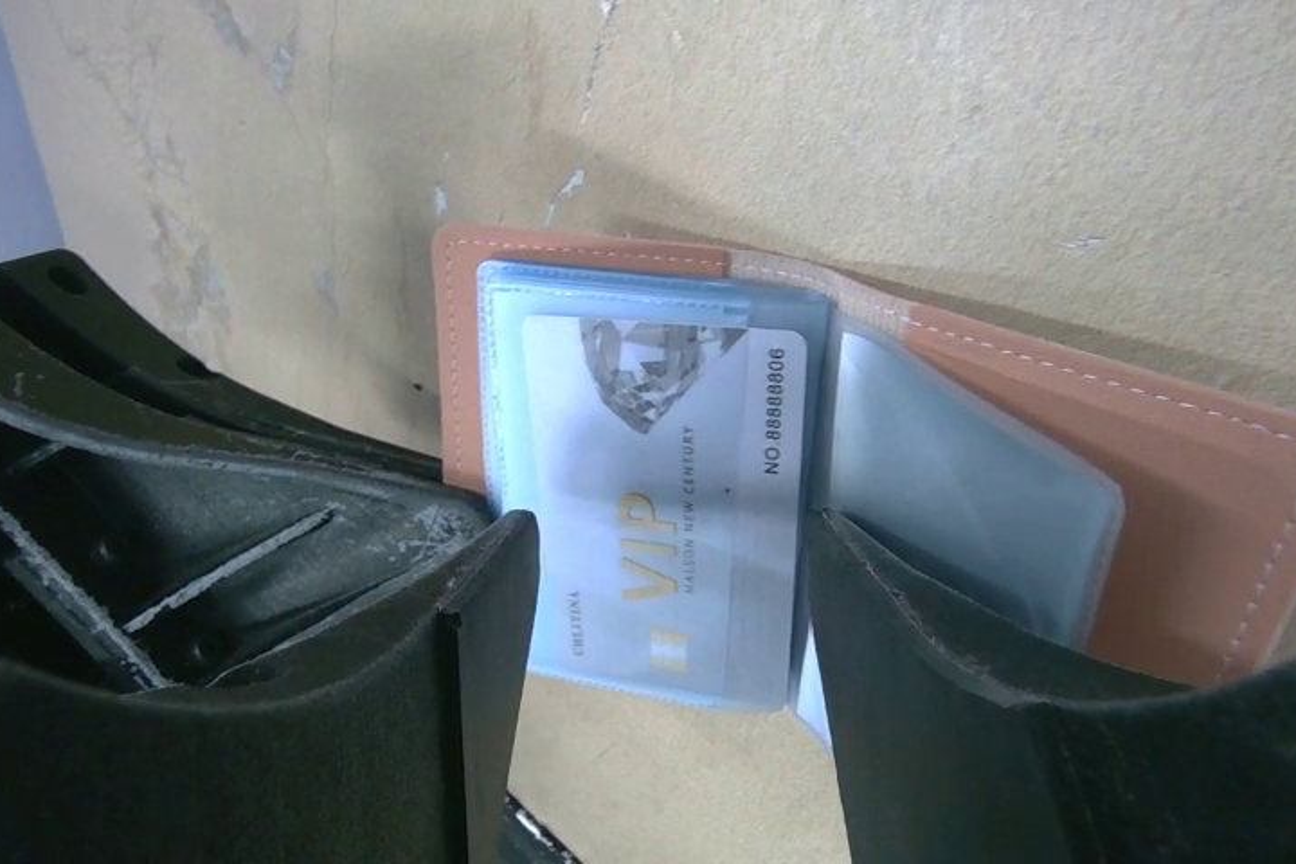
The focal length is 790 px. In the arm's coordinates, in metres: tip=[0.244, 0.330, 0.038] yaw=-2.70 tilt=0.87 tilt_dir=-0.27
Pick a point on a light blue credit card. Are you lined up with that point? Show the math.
Light blue credit card: at (666, 486)
Spot straight below the gripper: (680, 519)
Offset right in the picture ≈ -0.003 m
Offset up in the picture ≈ 0.006 m
Picture right, in the arm's axes = (cos(yaw), sin(yaw)) = (cos(-2.70), sin(-2.70)) = (-0.904, -0.427)
Picture up, in the arm's axes = (-sin(yaw), cos(yaw)) = (0.427, -0.904)
Move = offset right × picture right + offset up × picture up = -0.003 × (-0.904, -0.427) + 0.006 × (0.427, -0.904) = (0.005, -0.004) m
New position = tip + move = (0.244, 0.330) + (0.005, -0.004) = (0.249, 0.326) m
Length of the move = √(0.005² + (-0.004)²) = 0.006 m
Lined up (within 0.02 m)? 0.006 < 0.02, so yes
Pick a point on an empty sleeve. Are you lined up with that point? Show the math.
Empty sleeve: at (962, 477)
Spot straight below the gripper: (680, 519)
Offset right in the picture ≈ 0.050 m
Offset up in the picture ≈ 0.021 m
Picture right, in the arm's axes = (cos(yaw), sin(yaw)) = (cos(-2.70), sin(-2.70)) = (-0.904, -0.427)
Picture up, in the arm's axes = (-sin(yaw), cos(yaw)) = (0.427, -0.904)
Move = offset right × picture right + offset up × picture up = 0.050 × (-0.904, -0.427) + 0.021 × (0.427, -0.904) = (-0.036, -0.040) m
New position = tip + move = (0.244, 0.330) + (-0.036, -0.040) = (0.208, 0.290) m
Length of the move = √((-0.036)² + (-0.040)²) = 0.054 m
Lined up (within 0.02 m)? 0.054 ≥ 0.02, so no
